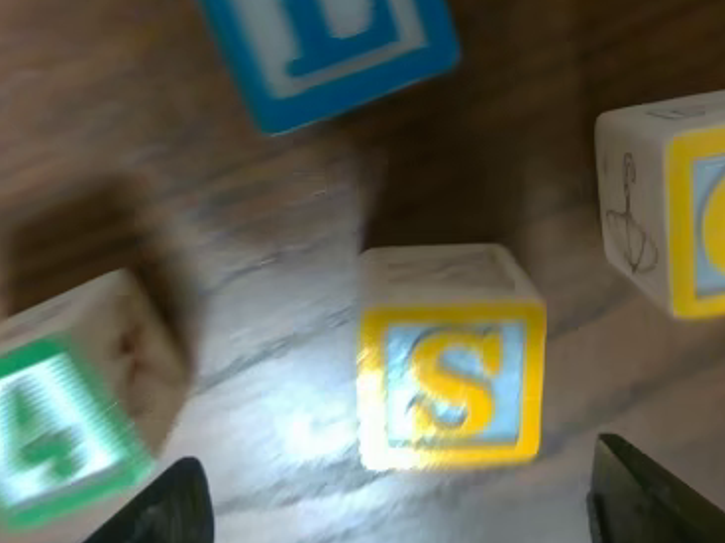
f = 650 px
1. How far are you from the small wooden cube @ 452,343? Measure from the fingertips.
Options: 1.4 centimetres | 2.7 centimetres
2.7 centimetres
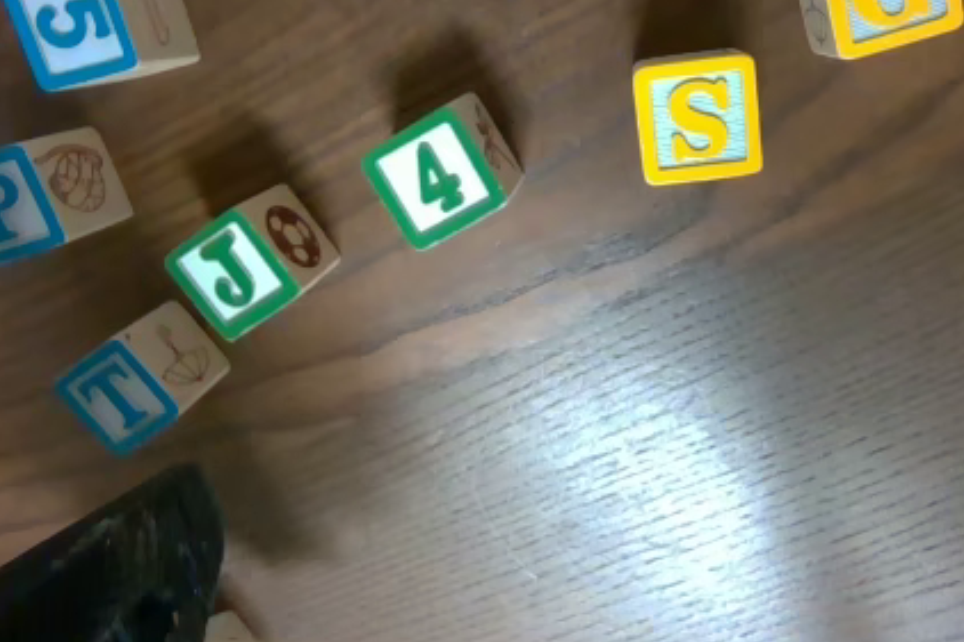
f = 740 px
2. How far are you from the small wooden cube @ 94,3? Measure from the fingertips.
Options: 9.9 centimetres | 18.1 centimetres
18.1 centimetres
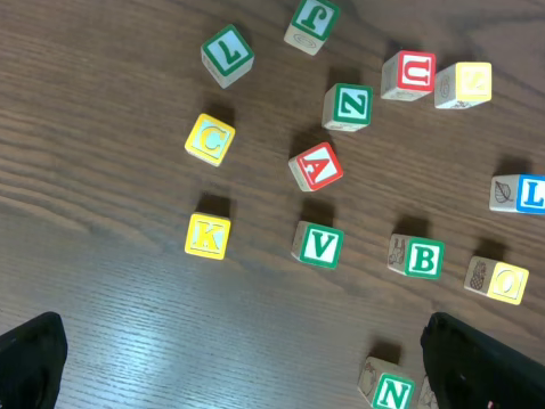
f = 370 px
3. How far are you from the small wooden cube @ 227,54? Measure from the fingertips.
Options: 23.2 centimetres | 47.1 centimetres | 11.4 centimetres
23.2 centimetres
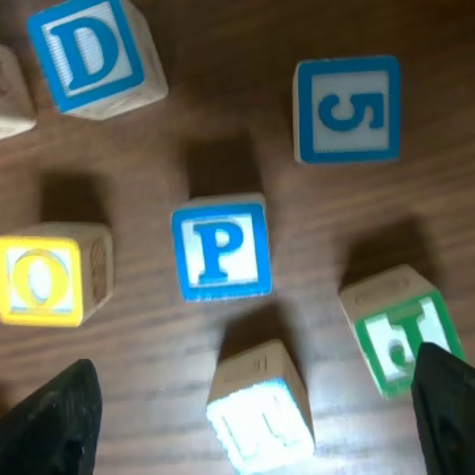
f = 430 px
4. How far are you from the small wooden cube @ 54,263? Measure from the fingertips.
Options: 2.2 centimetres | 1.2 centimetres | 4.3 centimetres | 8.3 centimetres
8.3 centimetres
